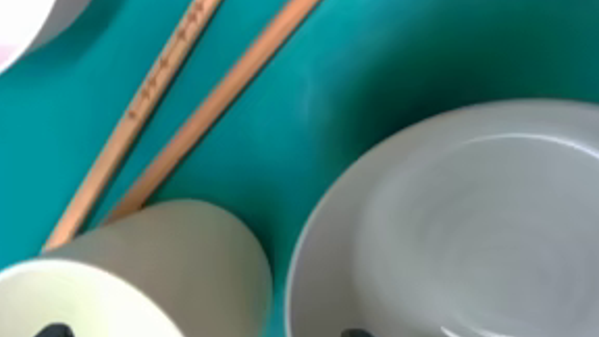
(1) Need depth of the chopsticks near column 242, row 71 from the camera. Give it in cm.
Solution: I'd say 21.9 cm.
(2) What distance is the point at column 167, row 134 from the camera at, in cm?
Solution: The point at column 167, row 134 sits about 23.8 cm away.
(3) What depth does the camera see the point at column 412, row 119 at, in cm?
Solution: That's 21.8 cm.
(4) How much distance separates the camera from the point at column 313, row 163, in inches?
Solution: The camera is 9.0 in from the point at column 313, row 163.
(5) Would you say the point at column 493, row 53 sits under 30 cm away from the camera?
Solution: Yes.
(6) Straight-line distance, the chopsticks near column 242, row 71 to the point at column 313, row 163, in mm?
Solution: It comes to 39 mm.
